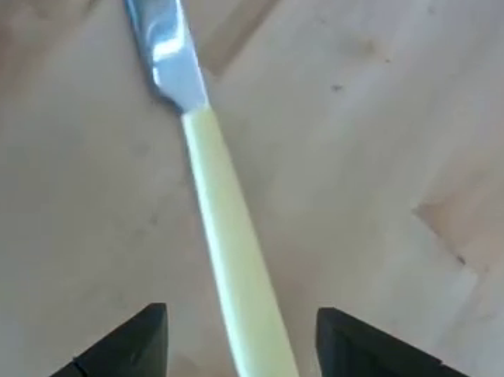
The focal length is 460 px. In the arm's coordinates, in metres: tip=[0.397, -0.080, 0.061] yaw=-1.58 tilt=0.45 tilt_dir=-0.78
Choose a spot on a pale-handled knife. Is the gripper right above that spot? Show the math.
Pale-handled knife: pixel (233, 290)
Spot straight below the gripper: (189, 297)
Error right in the picture ≈ 0.012 m
Error up in the picture ≈ 0.003 m
Picture right, in the arm's axes = (cos(yaw), sin(yaw)) = (cos(-1.58), sin(-1.58)) = (-0.009, -1.000)
Picture up, in the arm's axes = (-sin(yaw), cos(yaw)) = (1.000, -0.009)
Move = error right × picture right + error up × picture up = 0.012 × (-0.009, -1.000) + 0.003 × (1.000, -0.009) = (0.003, -0.012) m
Goal = tip + move = (0.397, -0.080) + (0.003, -0.012) = (0.400, -0.092) m
Length of the move = √(0.003² + (-0.012)²) = 0.012 m
Lined up (within 0.02 m)? 0.012 < 0.02, so yes
